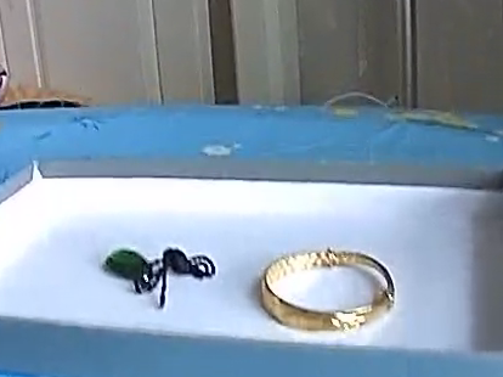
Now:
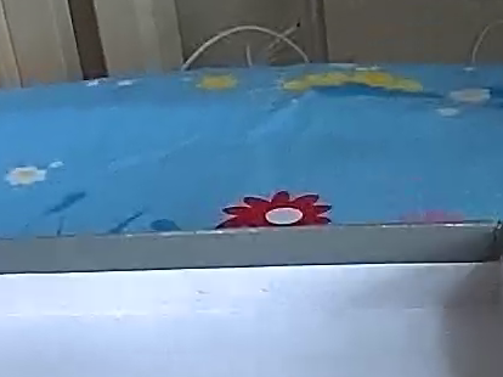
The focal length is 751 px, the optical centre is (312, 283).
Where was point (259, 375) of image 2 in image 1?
[369, 233]
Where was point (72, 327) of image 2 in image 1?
[261, 209]
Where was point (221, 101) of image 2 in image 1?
[346, 122]
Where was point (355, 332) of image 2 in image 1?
[422, 220]
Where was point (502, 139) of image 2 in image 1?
out of view
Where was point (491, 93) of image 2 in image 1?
out of view
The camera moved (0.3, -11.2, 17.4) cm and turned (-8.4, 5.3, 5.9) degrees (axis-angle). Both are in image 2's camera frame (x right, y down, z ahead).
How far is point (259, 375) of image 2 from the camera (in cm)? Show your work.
In image 1: (369, 233)
Lens distortion: small
Without the rotation = (369, 233) rotated by (8.4, -5.3, -5.9) degrees = (289, 119)
Disparity in y = 119 - 375 = -256 px
Pixels from centre = 119 - 283 = -164 px
Depth = (focal length · move down - pixels from centre · move ahead) / disparity = (751 · (-11.2) - (-164) · 17.4) / (-256) = (-8411.2 - (-2853.6)) / (-256) = -5557.6 / (-256) = 21.7 cm
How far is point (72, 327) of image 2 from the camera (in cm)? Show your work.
In image 1: (261, 209)
Lens distortion: too large to triangulate
Depth ≈ 23.4 cm
